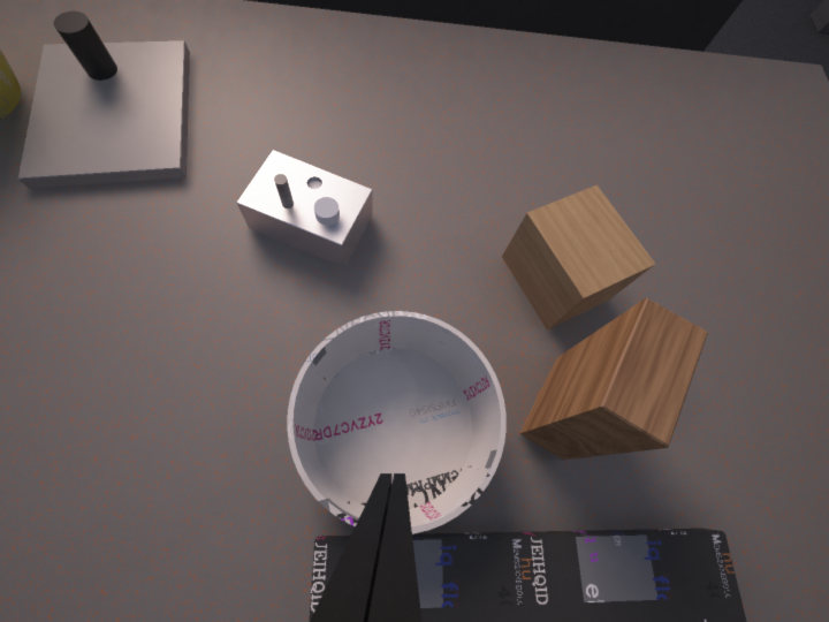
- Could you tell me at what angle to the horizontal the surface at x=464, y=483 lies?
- About 83°
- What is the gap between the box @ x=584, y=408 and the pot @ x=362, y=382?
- About 0.9 in
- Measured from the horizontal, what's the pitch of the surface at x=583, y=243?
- About 0°
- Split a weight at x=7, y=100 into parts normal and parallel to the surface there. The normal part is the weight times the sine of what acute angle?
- About 14°
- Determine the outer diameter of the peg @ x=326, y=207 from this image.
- About 0.6 in
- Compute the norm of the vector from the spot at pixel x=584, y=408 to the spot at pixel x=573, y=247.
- About 3.9 in
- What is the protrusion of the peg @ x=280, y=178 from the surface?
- About 0.9 in
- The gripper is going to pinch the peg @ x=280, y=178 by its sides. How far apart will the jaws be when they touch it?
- About 0.3 in
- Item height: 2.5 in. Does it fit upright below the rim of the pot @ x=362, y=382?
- No
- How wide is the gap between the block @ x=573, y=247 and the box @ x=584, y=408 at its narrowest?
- About 0.7 in
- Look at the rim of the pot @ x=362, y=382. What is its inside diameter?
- About 3.8 in
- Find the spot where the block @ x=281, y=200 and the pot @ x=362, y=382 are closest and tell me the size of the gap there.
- About 2.2 in
